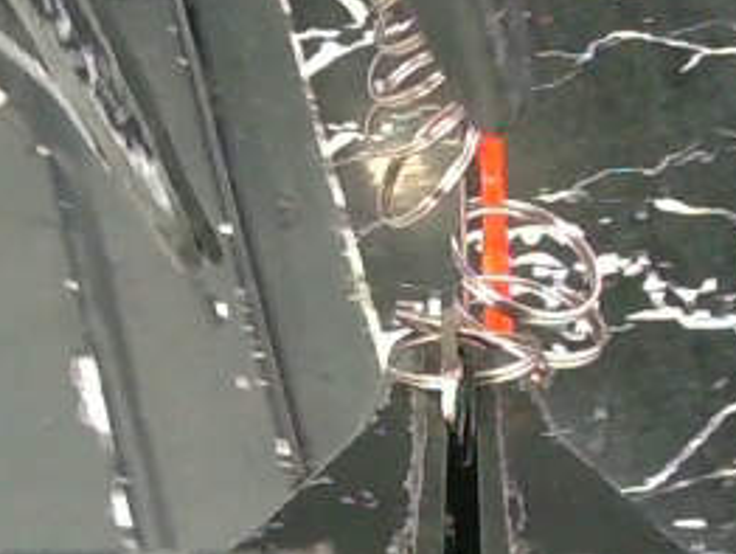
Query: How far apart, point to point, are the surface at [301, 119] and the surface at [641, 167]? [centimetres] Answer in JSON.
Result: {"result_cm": 13}
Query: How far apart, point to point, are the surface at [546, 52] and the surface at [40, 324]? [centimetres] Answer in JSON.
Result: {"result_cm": 22}
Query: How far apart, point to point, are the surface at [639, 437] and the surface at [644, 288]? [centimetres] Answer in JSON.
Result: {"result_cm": 6}
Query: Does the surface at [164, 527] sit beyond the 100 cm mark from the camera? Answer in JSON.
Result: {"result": false}
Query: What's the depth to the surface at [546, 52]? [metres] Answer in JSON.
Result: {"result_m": 0.43}
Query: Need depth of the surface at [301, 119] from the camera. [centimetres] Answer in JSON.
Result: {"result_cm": 44}
